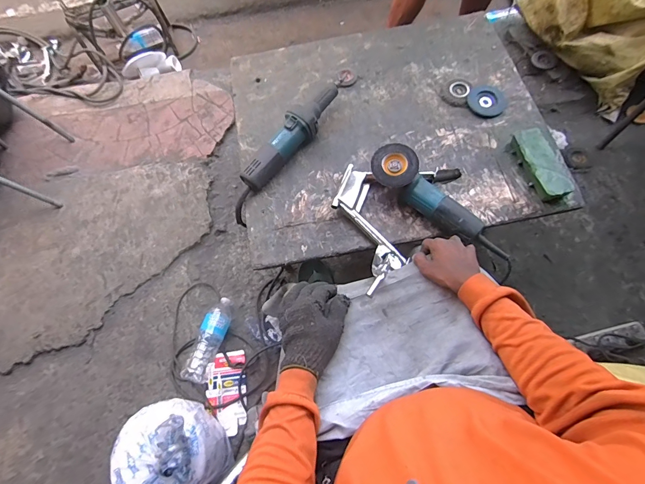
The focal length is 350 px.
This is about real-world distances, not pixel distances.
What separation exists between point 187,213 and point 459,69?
3.237 feet

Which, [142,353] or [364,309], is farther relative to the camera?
[142,353]

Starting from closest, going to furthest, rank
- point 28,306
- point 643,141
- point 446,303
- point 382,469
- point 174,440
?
point 382,469 → point 446,303 → point 174,440 → point 28,306 → point 643,141

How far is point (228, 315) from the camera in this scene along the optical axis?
3.622ft

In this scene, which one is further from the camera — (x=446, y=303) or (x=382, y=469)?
(x=446, y=303)

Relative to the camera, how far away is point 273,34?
1.786 metres

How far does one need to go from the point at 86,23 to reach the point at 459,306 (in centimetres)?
194.2

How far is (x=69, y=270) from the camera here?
3.935 ft

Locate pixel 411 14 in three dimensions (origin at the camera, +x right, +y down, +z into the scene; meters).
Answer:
(0.299, -0.759, 1.152)

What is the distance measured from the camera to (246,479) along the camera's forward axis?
42.1cm

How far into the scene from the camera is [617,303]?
1.058m

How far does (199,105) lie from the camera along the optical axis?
1436 millimetres

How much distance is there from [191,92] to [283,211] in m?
0.983

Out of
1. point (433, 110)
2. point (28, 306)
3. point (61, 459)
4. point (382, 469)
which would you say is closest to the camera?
point (382, 469)

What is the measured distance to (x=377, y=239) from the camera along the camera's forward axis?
759 mm

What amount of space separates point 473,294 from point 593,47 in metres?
1.249

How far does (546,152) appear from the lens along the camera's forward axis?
802 mm

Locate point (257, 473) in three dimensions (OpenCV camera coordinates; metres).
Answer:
(-0.079, 0.282, 0.420)

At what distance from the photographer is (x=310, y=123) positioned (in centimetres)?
82.6

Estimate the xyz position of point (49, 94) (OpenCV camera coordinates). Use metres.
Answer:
(-1.149, -0.621, 1.451)

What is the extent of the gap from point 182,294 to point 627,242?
4.913ft

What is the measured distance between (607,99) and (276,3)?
1.581 m
